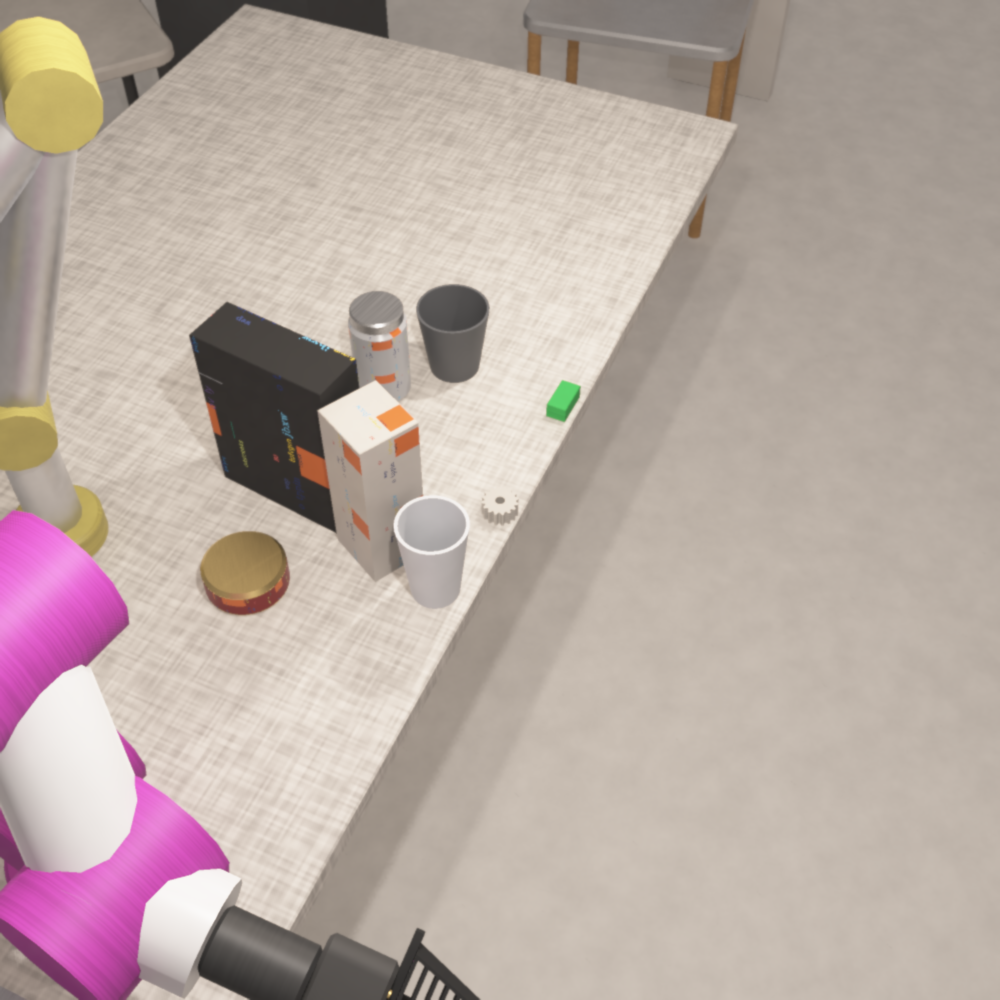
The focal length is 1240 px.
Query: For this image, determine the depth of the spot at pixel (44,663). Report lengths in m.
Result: Roughly 0.70 m.
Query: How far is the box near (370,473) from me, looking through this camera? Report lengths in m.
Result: Roughly 1.13 m.
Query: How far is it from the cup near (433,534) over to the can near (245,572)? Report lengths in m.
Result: Roughly 0.19 m.
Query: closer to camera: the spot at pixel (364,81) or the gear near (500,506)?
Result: The gear near (500,506).
